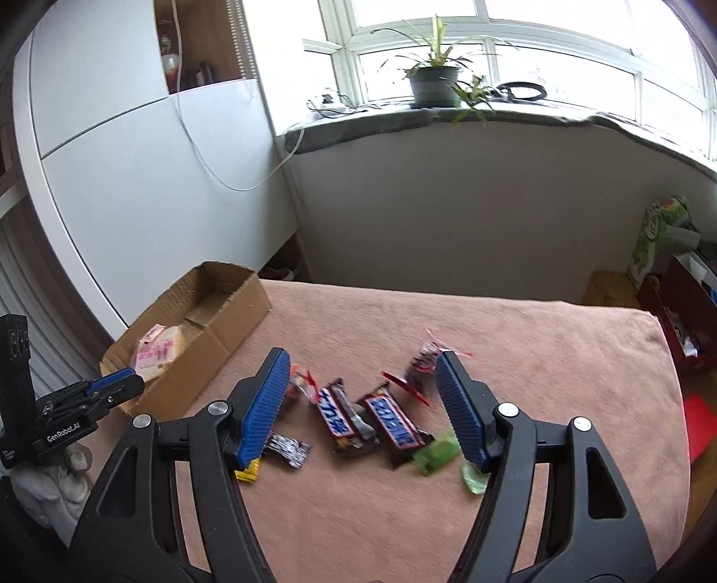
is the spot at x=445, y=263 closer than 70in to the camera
Yes.
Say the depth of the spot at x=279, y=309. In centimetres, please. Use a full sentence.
The z-distance from the camera to the spot at x=279, y=309 is 38.2cm.
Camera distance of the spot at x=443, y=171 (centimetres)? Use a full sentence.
The camera sees the spot at x=443, y=171 at a depth of 63.2cm.
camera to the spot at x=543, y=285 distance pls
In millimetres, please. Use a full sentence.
The distance between the lens and the spot at x=543, y=285 is 725mm.
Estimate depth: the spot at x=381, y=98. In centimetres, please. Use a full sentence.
The spot at x=381, y=98 lies at roughly 122.1cm from the camera.
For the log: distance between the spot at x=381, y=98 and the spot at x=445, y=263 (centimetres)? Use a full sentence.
distance from the spot at x=381, y=98 to the spot at x=445, y=263 is roughly 101.3cm
